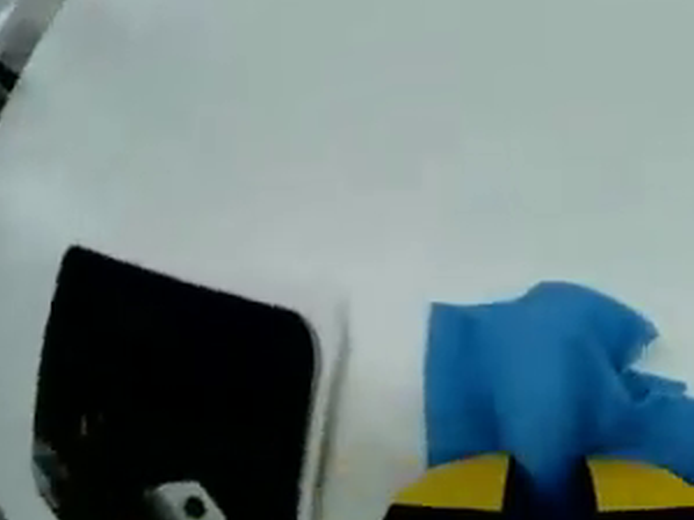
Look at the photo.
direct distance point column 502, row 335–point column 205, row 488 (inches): 5.2
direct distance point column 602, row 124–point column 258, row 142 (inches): 5.8
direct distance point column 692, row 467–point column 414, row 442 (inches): 3.1
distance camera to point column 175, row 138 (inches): 10.3
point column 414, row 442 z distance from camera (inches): 5.5
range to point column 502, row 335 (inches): 4.7
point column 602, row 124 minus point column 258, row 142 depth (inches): -3.2
